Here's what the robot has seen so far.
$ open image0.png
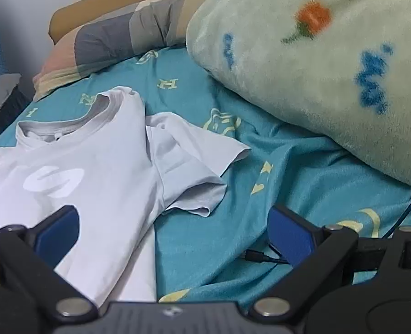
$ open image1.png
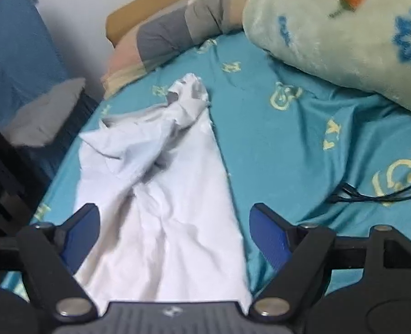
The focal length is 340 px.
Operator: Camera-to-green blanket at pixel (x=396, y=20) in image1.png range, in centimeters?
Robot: around 30.9 centimetres
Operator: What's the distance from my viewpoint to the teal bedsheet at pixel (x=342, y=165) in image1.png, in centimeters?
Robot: around 36.8 centimetres
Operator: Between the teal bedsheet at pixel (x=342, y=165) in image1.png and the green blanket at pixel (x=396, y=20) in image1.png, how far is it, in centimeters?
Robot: around 17.8 centimetres
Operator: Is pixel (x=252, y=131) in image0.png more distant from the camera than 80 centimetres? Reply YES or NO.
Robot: NO
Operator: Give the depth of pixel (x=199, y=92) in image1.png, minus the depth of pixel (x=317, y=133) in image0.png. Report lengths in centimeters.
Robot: 25.2 centimetres
